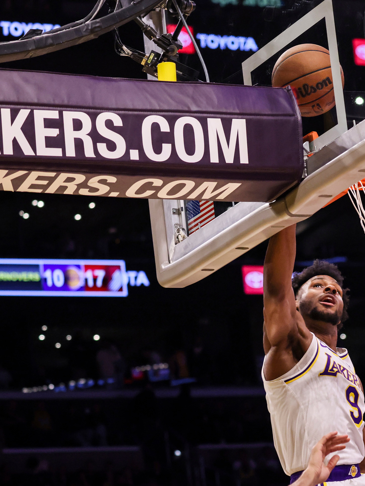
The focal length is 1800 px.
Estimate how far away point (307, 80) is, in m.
6.031
